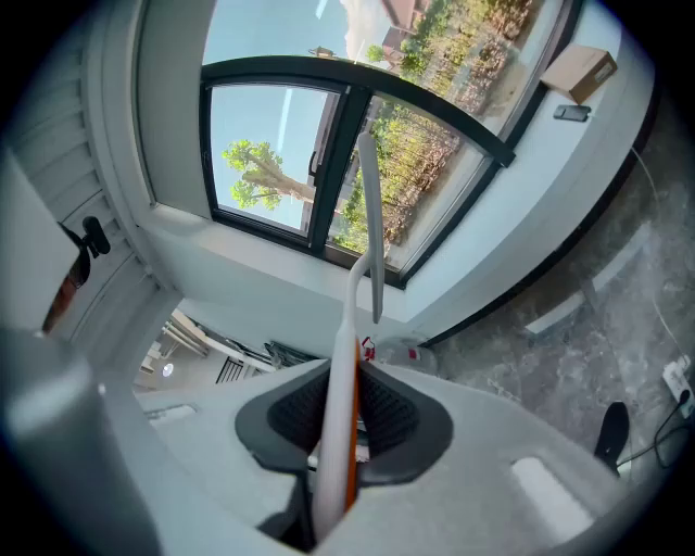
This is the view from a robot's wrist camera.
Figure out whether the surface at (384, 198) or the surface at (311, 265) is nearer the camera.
surface at (384, 198)

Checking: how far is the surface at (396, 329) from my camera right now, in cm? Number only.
95.0

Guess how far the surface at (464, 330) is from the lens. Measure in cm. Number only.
83.9

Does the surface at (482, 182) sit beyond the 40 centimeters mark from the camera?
yes

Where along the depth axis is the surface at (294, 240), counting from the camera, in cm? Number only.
93.4

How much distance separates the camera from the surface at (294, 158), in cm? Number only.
66.9

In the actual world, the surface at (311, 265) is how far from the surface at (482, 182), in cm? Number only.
93.7

